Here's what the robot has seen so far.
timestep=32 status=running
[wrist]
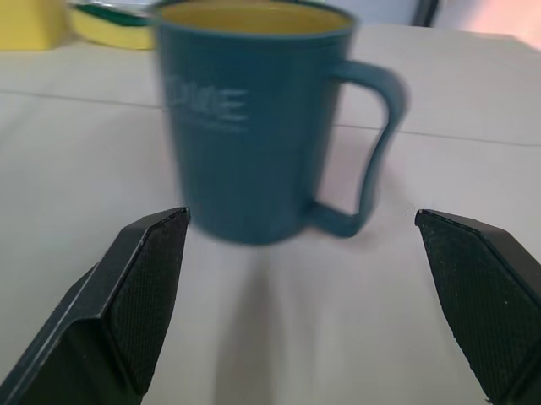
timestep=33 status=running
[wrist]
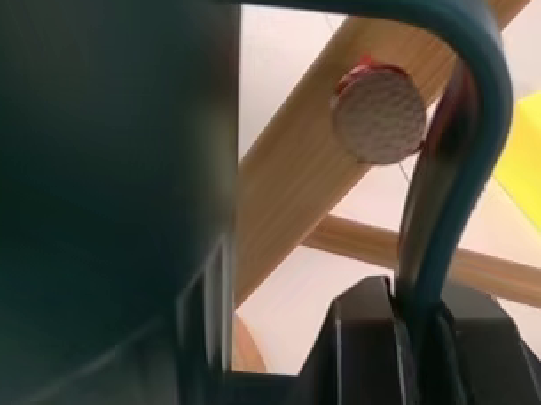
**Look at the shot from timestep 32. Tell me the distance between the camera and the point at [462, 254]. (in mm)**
78 millimetres.

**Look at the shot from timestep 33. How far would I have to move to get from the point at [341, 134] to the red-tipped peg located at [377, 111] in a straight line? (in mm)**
8 millimetres.

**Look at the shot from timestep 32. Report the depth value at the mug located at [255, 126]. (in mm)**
118 millimetres.

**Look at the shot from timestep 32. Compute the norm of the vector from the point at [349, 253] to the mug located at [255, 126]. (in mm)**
80 millimetres.

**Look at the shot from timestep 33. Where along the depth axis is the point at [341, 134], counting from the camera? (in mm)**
121 millimetres.

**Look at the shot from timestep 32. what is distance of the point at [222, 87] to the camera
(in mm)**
109 millimetres.

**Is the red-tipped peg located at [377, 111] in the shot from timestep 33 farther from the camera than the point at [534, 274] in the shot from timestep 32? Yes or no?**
Yes.

